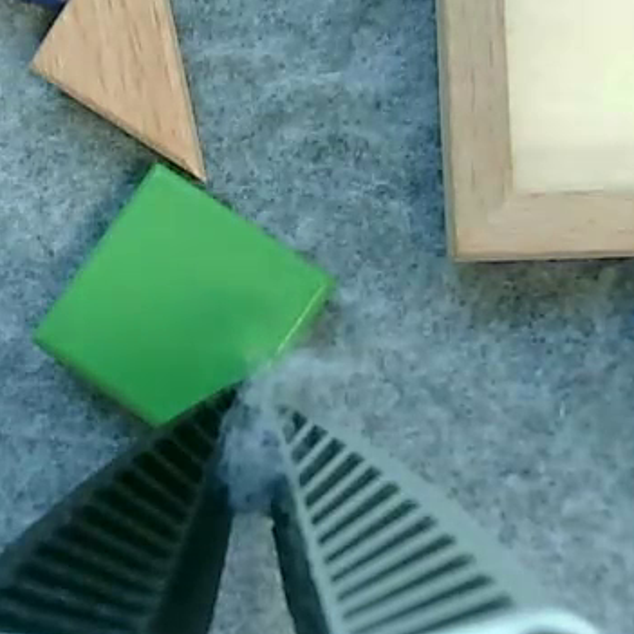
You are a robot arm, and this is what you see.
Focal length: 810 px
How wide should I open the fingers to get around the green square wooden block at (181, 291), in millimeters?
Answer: 33 mm
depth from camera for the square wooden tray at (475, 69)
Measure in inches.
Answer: 5.1 in
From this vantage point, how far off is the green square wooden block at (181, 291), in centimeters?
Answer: 12.9 cm
